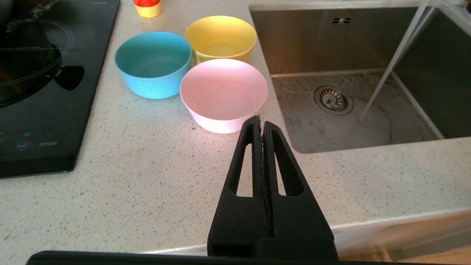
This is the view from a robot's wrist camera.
the teal bowl near x=152, y=57 z-depth	41.1 cm
the pink bowl near x=223, y=87 z-depth	37.8 cm
the yellow bowl near x=219, y=35 z-depth	45.1 cm
the drain near x=332, y=98 z-depth	71.9 cm
